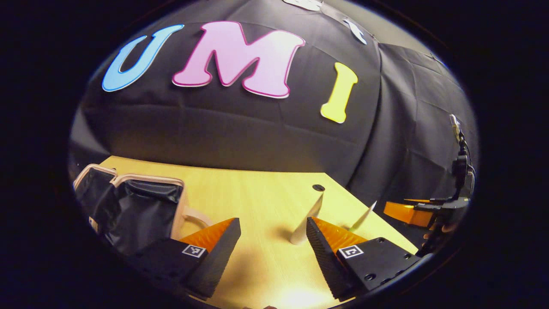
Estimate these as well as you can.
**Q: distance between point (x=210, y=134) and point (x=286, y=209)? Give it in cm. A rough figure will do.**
Roughly 35 cm in a straight line.

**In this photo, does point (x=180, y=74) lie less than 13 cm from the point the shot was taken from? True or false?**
False.

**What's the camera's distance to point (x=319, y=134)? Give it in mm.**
Point (x=319, y=134) sits about 539 mm away.

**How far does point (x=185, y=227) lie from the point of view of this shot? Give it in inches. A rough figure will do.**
It's roughly 8 in from the lens.

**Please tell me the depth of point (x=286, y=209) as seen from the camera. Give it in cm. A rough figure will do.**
Its depth is about 37 cm.

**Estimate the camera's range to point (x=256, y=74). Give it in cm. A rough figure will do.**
33 cm or so.

